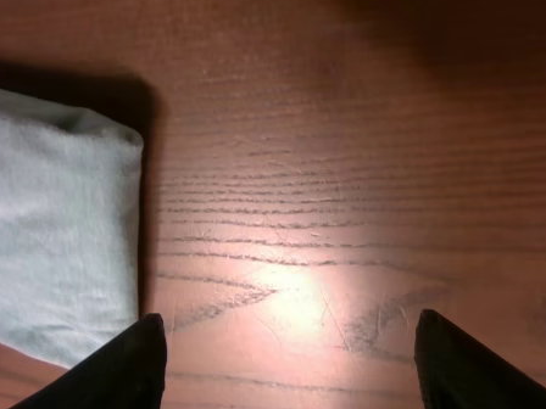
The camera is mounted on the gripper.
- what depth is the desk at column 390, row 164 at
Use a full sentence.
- From the look of it, the desk at column 390, row 164 is 17.3 centimetres from the camera.
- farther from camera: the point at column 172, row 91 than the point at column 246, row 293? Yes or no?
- no
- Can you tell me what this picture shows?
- A folded pale grey cloth lies on the left of a scratched brown wooden surface, with two black gripper fingers reaching in from the bottom.
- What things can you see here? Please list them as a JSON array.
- ["folded grey cloth", "brown wooden surface", "two black gripper fingers"]
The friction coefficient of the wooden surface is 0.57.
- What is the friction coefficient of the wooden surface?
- The wooden surface has a friction coefficient of 0.57.
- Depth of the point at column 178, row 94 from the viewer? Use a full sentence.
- Seen from the camera, the point at column 178, row 94 lies at a depth of 17.6 centimetres.
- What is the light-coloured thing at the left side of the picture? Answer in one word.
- Cloth
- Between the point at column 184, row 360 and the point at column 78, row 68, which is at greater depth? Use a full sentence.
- Of the point at column 184, row 360 and the point at column 78, row 68, the more distant from the viewpoint is the point at column 184, row 360.
